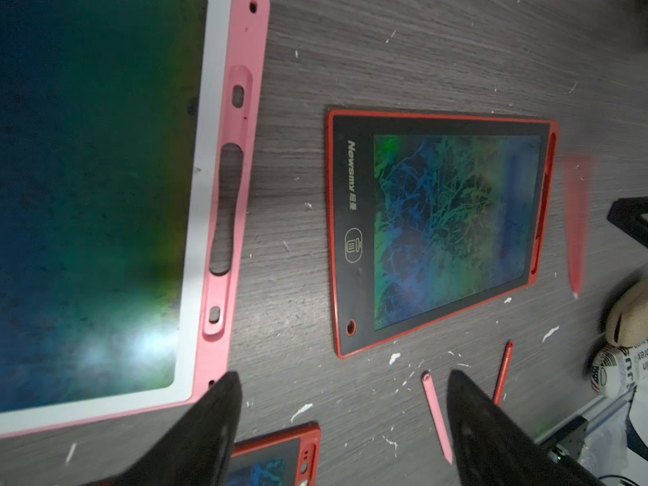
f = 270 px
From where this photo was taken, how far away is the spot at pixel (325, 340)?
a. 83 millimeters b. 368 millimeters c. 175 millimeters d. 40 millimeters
c
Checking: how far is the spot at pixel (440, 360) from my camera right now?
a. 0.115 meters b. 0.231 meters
b
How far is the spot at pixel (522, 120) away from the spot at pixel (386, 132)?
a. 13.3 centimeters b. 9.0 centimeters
a
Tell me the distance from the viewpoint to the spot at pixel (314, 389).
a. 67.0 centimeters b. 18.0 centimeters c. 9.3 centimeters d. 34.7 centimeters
b
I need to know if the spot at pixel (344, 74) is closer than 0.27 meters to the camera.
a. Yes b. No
a
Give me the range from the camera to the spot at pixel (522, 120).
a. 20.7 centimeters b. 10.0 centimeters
a
